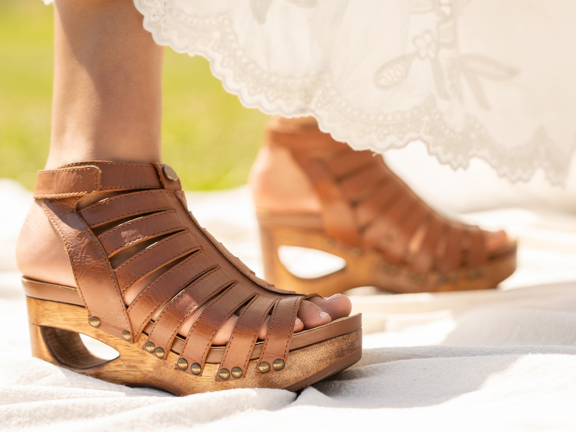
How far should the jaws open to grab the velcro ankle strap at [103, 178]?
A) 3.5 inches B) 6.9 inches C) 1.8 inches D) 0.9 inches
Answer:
D
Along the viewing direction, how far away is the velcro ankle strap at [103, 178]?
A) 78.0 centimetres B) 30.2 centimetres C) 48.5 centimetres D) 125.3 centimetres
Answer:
A
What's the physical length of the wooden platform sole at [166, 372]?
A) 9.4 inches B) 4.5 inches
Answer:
A
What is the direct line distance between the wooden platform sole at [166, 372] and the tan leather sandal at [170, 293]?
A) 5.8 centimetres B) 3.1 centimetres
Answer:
A
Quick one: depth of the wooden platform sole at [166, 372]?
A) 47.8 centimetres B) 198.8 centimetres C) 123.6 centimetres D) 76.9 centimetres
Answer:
D
